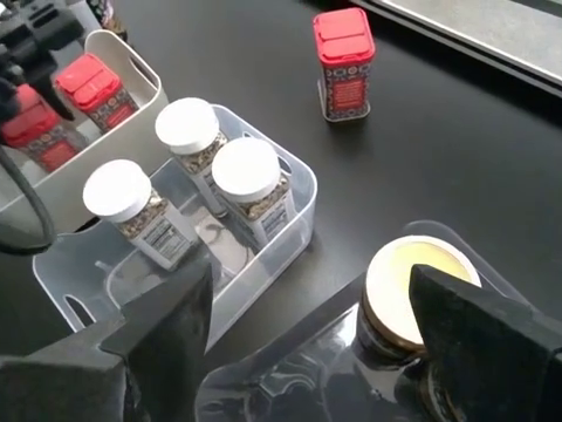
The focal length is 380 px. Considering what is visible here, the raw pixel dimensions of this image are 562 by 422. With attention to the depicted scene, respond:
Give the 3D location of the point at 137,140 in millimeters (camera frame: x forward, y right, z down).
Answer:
(350, -134, -66)

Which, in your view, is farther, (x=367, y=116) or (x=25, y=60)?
(x=367, y=116)

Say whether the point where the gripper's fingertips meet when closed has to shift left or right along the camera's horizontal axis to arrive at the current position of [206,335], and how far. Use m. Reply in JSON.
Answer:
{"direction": "left", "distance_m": 0.029}

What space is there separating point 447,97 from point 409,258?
25.3 centimetres

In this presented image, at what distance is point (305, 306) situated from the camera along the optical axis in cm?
31.7

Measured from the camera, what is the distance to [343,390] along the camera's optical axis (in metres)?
0.282

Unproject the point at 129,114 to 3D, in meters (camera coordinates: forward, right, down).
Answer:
(0.371, -0.150, -0.096)

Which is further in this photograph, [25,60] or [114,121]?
[114,121]

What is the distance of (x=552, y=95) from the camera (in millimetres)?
356

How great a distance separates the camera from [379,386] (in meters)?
0.280

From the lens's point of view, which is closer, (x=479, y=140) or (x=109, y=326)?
(x=109, y=326)

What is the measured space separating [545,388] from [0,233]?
482 mm

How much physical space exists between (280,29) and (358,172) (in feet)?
0.759

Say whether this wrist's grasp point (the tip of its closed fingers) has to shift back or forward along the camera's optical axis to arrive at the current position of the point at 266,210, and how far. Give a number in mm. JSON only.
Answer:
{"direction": "forward", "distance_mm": 159}

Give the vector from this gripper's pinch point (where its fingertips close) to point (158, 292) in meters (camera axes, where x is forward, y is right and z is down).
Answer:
(-0.028, -0.036, -0.001)

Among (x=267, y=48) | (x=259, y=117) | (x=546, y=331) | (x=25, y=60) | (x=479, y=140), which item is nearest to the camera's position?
(x=546, y=331)

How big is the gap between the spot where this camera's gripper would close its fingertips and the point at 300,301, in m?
0.218

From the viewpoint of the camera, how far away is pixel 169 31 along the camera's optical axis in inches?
19.89

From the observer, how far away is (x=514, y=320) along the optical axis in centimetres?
6.9

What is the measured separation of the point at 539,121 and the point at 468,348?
36.5 cm

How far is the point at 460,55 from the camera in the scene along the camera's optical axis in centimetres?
39.9

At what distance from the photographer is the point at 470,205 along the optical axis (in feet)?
1.088

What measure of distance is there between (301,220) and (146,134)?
0.588ft

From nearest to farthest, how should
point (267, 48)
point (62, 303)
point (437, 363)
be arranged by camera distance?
point (437, 363) < point (62, 303) < point (267, 48)

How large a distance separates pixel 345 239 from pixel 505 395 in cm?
26.9

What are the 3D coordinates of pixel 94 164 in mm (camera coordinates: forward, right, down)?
(336, -168, -41)

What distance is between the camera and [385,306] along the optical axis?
0.633 feet
